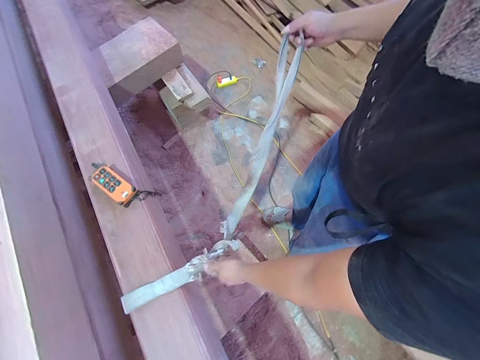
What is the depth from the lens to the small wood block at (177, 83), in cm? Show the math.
Edges: (167, 72), (186, 98)
Actual size across the view ≈ 20.1 cm
Apparent size = √((186 − 167)² + (98 − 72)²) = 32 px
Focal length ≈ 220 px
Depth = focal length × actual size ÷ apparent size = 220 × 20.1 ÷ 32 = 138.2 cm
